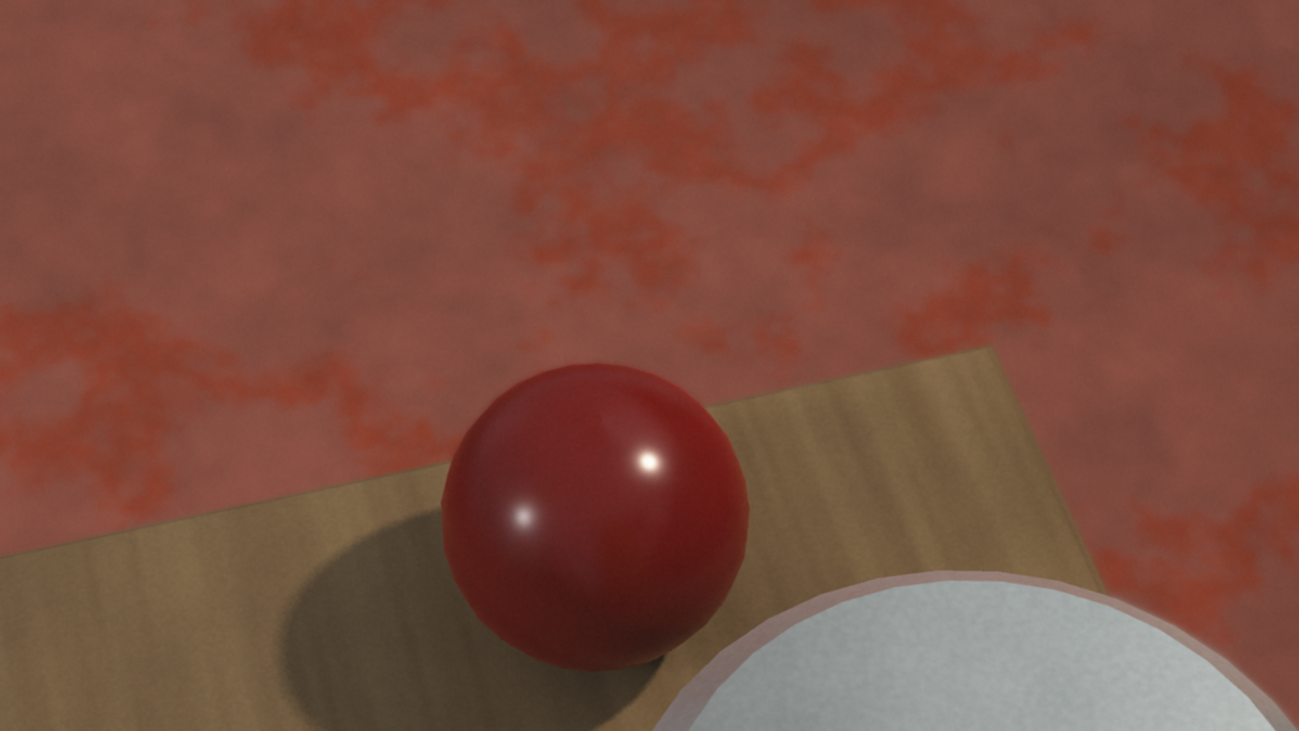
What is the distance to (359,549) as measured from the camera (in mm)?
409

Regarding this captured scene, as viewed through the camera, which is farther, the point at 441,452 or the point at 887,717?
the point at 441,452

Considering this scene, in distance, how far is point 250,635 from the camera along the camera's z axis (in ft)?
1.31

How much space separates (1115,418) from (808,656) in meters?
1.19

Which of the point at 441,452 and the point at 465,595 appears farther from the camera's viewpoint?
the point at 441,452

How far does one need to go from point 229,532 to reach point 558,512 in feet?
0.22

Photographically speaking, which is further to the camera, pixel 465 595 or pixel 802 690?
pixel 465 595

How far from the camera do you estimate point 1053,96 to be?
5.164 ft

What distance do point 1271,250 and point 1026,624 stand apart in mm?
1284

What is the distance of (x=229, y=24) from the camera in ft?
5.28

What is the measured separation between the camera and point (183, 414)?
1423 mm

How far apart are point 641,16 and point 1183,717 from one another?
54.62 inches

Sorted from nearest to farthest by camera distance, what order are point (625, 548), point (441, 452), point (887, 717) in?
point (887, 717)
point (625, 548)
point (441, 452)

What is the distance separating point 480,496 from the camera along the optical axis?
372mm

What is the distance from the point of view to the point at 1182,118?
156.3 centimetres

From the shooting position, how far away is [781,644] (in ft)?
0.83

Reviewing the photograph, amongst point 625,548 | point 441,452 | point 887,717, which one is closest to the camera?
point 887,717

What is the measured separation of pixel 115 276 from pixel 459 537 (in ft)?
3.74

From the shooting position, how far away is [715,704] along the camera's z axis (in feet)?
0.81

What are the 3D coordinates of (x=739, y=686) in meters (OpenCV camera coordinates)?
(0.008, 0.029, 0.249)

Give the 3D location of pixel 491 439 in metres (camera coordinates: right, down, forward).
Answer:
(-0.021, 0.010, 0.375)

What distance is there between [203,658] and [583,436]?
70 mm

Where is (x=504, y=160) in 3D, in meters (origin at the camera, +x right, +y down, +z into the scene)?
(-0.080, -0.113, 1.539)
